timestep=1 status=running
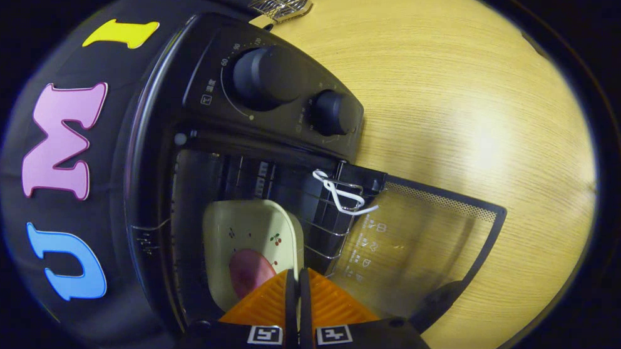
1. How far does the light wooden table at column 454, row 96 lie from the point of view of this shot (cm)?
15.6 centimeters.
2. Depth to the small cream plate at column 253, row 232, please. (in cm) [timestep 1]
17.3 centimeters.
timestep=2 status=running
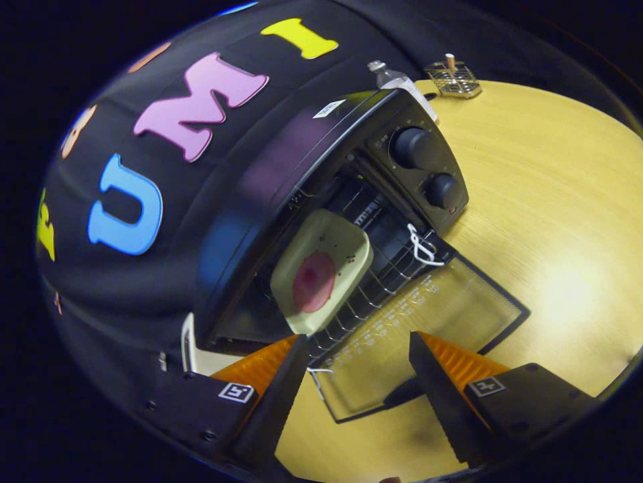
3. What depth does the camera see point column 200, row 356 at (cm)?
35.7 centimeters.
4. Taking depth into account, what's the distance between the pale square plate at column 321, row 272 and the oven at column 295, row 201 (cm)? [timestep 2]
12.6 centimeters.
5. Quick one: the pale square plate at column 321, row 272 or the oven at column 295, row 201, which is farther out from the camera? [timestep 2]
The pale square plate.
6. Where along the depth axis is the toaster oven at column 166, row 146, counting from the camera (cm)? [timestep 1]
6.5 centimeters.
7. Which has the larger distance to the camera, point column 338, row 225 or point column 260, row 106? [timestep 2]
Point column 260, row 106.
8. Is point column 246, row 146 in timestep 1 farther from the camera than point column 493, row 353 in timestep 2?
No.
